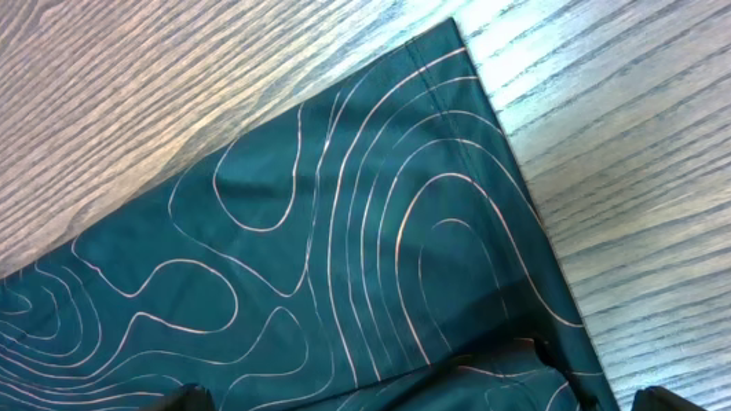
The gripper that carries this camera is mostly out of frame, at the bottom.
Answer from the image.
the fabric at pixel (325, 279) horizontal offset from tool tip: left 1.8 inches
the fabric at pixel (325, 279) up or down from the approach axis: down
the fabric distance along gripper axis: 4.5 inches
